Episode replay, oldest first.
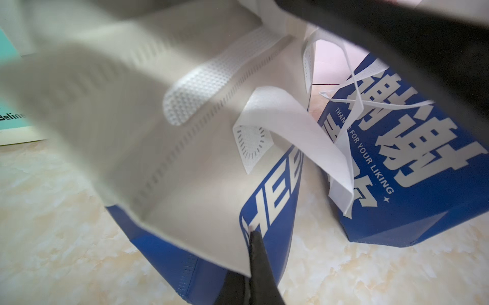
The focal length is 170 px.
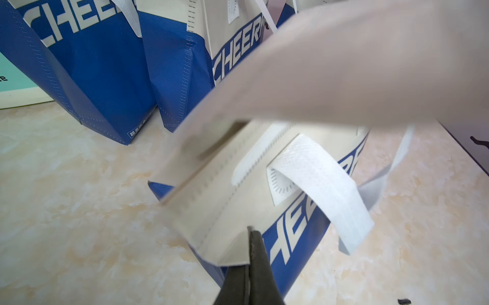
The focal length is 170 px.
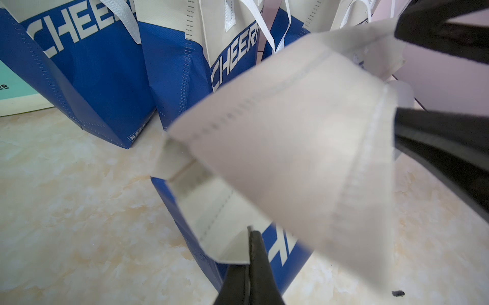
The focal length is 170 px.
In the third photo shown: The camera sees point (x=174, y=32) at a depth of 15.8 cm.
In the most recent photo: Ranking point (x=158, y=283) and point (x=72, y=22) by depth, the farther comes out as point (x=158, y=283).
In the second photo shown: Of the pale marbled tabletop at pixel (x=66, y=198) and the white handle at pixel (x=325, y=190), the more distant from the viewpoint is the pale marbled tabletop.
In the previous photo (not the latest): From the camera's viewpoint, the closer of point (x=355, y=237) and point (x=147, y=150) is point (x=355, y=237).
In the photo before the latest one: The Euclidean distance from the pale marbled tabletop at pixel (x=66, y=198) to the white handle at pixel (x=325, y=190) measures 34.5 cm.
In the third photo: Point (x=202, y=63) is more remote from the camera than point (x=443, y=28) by 9.7 cm.
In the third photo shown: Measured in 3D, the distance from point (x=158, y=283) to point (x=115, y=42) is 28.0 cm.
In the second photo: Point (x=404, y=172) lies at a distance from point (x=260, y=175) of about 43.3 cm.
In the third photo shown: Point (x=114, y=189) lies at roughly 27.2 cm from the camera.
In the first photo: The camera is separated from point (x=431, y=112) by 17.4 cm.
